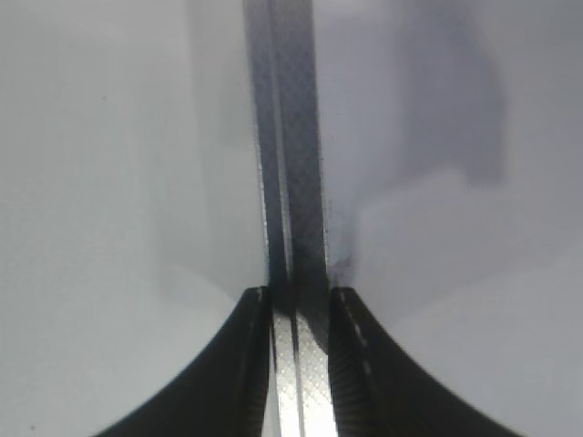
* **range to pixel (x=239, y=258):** 12.4 cm.
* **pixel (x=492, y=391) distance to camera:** 13.0 cm.
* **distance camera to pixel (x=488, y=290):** 12.5 cm.
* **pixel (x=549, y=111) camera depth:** 11.8 cm.
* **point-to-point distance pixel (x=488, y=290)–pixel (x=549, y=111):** 5.0 cm.
